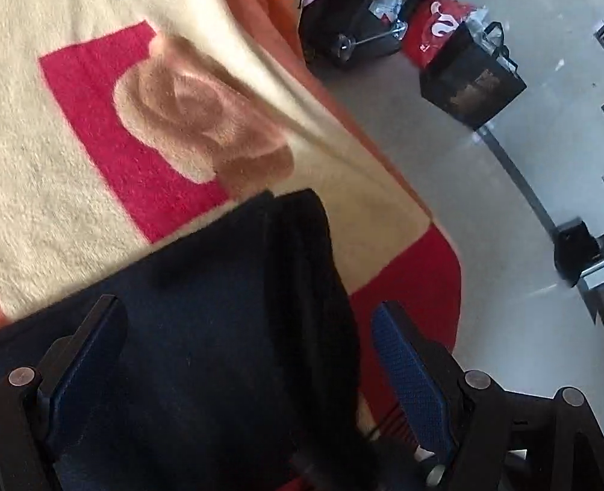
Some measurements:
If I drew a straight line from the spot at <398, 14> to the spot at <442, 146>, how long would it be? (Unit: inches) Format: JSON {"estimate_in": 22.6}
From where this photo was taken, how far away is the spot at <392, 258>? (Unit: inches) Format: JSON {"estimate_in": 9.0}
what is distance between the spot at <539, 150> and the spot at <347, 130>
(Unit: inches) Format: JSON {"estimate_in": 65.2}
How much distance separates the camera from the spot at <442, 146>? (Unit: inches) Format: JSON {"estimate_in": 54.0}
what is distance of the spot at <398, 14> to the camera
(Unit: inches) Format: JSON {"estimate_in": 50.1}
